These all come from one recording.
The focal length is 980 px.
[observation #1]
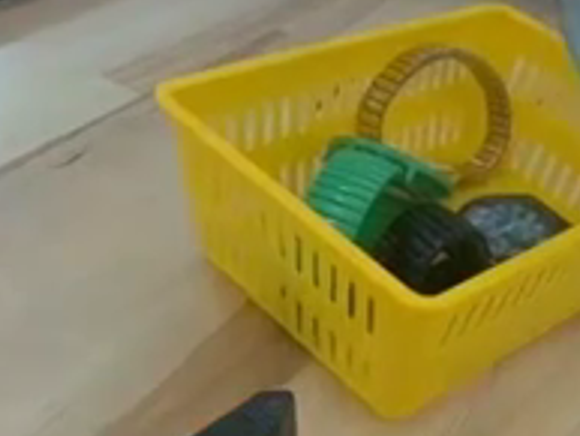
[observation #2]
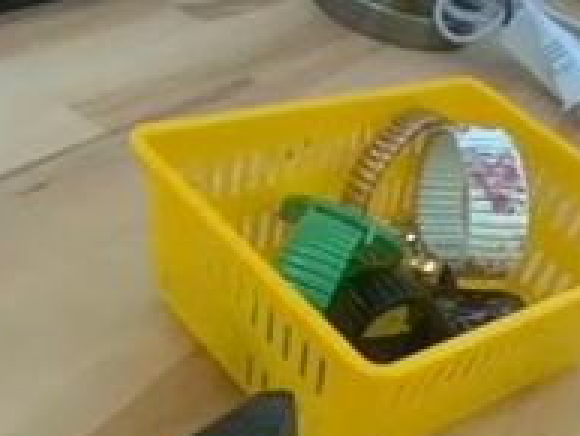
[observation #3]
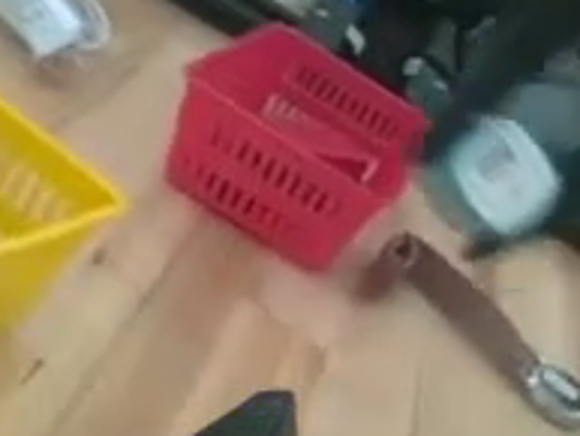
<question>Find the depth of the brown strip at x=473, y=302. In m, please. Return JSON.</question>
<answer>{"answer_m": 0.50}</answer>
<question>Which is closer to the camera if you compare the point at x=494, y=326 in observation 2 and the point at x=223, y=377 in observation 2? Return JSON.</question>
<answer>{"answer": "point at x=494, y=326 in observation 2"}</answer>
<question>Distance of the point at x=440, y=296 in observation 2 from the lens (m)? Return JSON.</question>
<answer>{"answer_m": 0.32}</answer>
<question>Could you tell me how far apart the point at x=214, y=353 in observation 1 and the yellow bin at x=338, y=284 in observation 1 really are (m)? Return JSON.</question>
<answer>{"answer_m": 0.05}</answer>
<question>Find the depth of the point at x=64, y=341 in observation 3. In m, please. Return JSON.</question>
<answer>{"answer_m": 0.35}</answer>
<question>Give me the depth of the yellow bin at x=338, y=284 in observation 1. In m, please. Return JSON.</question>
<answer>{"answer_m": 0.24}</answer>
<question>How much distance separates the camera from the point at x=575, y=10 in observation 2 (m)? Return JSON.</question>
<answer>{"answer_m": 0.66}</answer>
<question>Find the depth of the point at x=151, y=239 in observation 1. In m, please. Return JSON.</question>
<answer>{"answer_m": 0.32}</answer>
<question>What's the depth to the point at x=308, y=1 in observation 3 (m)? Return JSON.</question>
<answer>{"answer_m": 0.81}</answer>
